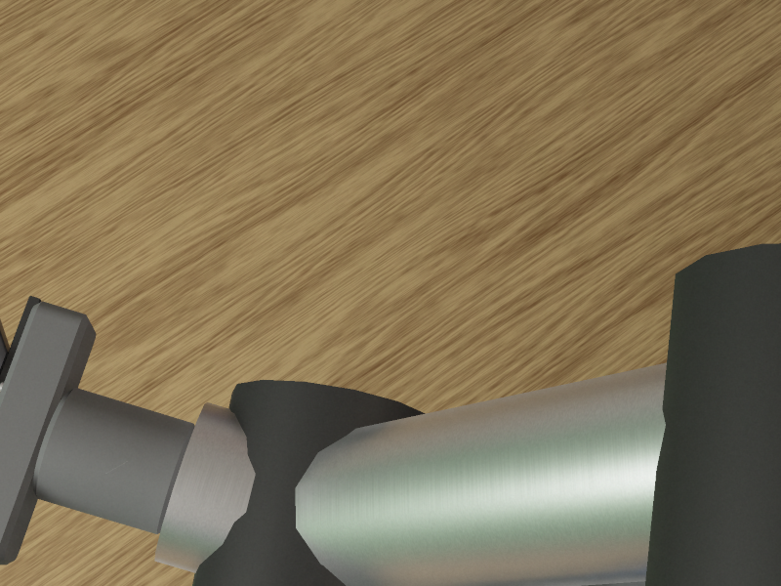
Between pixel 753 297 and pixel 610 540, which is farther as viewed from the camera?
pixel 610 540

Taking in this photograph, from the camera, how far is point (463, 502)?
502 millimetres

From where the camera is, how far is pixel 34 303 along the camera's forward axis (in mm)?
627

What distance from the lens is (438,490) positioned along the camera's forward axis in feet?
1.684

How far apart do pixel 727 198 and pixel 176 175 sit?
33.27 inches

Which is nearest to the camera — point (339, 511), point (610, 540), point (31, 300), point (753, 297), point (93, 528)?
point (753, 297)

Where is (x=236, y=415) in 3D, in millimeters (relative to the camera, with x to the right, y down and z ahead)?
(-77, 61, 615)

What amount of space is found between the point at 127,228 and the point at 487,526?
1.453 m

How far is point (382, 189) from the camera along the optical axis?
1886 millimetres

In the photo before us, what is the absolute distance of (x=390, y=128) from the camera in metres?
1.917

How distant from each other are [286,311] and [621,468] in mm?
1398

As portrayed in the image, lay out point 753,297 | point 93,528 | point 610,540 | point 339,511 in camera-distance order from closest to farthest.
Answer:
point 753,297
point 610,540
point 339,511
point 93,528

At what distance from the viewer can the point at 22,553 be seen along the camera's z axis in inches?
67.74

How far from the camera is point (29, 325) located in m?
0.610

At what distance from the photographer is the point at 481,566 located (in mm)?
511

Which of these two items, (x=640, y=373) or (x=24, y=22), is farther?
(x=24, y=22)

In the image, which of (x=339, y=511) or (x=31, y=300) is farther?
(x=31, y=300)

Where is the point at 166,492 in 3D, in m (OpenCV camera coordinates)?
(-0.108, 0.096, 0.595)

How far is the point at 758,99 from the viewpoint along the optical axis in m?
1.931

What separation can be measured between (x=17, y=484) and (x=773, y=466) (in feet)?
1.192

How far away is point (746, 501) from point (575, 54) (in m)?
1.635

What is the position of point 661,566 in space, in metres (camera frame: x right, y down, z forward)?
(0.092, 0.093, 0.417)
